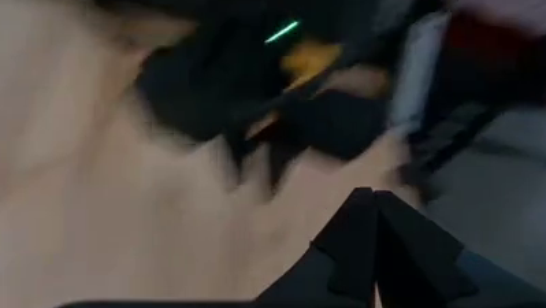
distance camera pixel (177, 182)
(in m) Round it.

~0.42 m

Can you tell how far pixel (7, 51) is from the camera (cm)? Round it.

~46 cm

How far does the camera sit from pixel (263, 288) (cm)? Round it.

~39 cm

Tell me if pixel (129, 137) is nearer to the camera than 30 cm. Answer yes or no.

no

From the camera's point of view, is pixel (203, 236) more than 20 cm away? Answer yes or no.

yes

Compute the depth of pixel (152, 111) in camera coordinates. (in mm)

~252 mm

